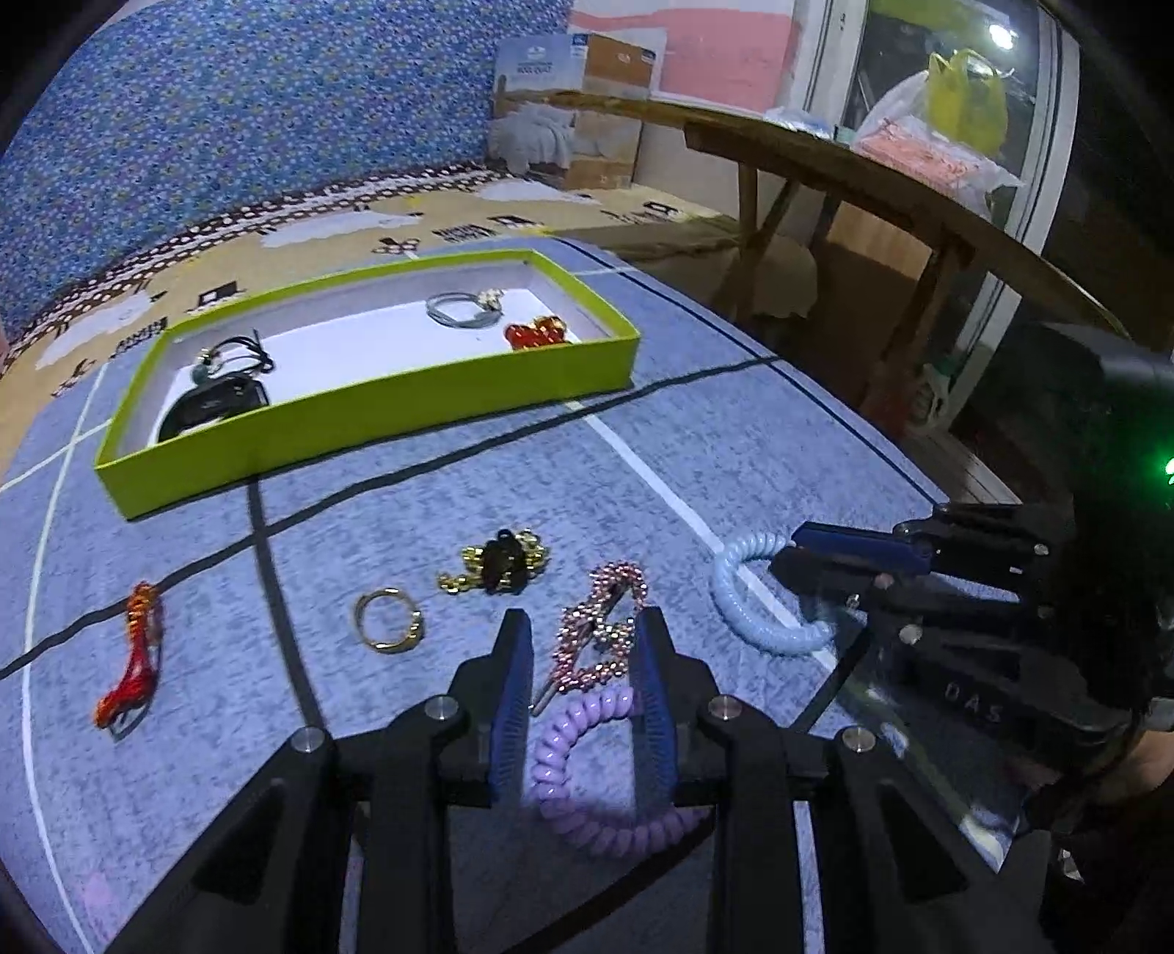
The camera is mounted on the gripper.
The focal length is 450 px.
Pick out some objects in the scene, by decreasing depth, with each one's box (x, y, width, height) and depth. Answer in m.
- cardboard box: [788, 203, 142, 206], 0.900 m
- gray hair tie: [426, 289, 77, 40], 0.266 m
- red beaded hair clip: [503, 316, 63, 35], 0.232 m
- green shallow box: [95, 250, 544, 268], 0.230 m
- black hair clip: [158, 371, 111, 72], 0.178 m
- gold beaded hair claw: [437, 529, 112, 65], 0.142 m
- pink beaded hair clip: [530, 562, 118, 155], 0.134 m
- purple spiral hair tie: [531, 686, 179, 172], 0.096 m

